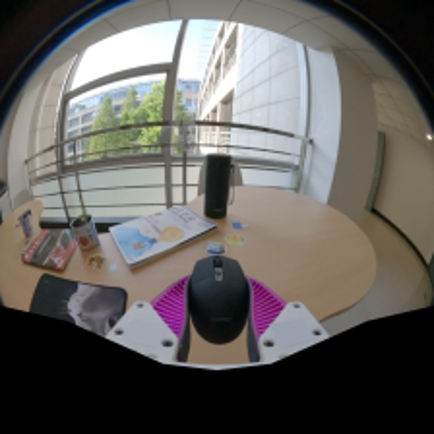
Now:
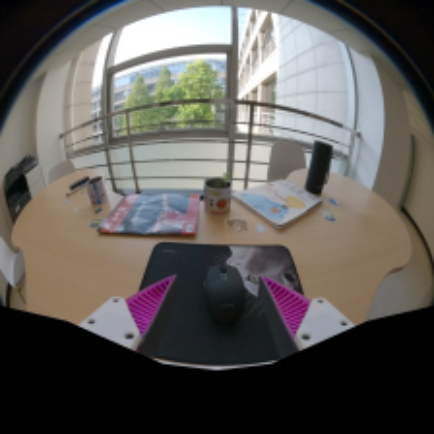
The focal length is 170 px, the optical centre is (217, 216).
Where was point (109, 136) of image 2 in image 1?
[62, 164]
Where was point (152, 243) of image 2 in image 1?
[40, 273]
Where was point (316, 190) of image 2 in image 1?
[216, 215]
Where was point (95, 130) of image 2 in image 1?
[51, 158]
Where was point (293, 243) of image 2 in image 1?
[138, 285]
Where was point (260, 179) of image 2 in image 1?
hidden
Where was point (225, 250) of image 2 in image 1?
[74, 287]
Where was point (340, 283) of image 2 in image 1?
hidden
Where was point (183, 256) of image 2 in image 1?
[51, 286]
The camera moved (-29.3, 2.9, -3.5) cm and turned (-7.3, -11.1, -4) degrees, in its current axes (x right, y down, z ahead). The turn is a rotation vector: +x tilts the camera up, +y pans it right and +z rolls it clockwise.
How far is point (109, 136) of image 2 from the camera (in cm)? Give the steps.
In image 1: (62, 164)
Lens distortion: too large to triangulate
Depth ~ 162.0 cm
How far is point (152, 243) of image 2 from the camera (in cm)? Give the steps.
In image 1: (40, 273)
Lens distortion: too large to triangulate
Depth ~ 36.9 cm
